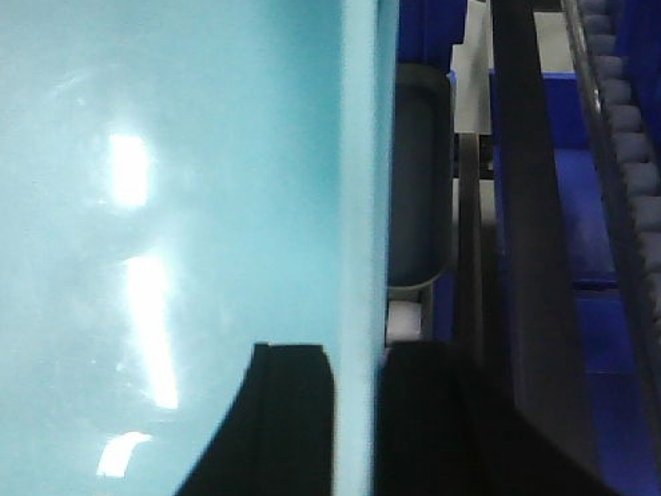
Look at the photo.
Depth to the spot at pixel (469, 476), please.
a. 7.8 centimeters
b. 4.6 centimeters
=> a.
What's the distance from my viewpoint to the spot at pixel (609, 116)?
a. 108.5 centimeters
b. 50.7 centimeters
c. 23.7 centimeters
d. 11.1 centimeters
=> b.
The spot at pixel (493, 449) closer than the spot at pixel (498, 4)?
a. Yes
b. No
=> a.
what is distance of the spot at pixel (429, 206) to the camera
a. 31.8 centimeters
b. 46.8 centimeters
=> b.
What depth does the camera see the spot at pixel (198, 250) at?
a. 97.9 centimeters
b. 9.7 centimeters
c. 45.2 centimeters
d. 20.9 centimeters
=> d.
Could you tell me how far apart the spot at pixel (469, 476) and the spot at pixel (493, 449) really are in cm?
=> 0.4 centimeters
